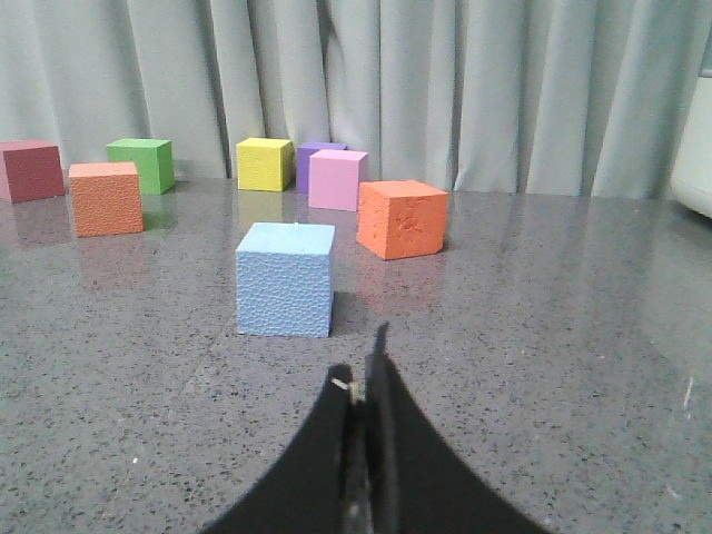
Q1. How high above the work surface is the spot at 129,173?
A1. Roughly 6.0 centimeters.

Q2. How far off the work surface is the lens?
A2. Roughly 17.6 centimeters.

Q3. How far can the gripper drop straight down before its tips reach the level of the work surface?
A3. Roughly 10.6 centimeters.

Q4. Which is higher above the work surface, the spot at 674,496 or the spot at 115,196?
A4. The spot at 115,196.

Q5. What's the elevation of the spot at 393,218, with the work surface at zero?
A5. Roughly 4.0 centimeters.

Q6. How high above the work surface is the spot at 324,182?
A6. Roughly 3.3 centimeters.

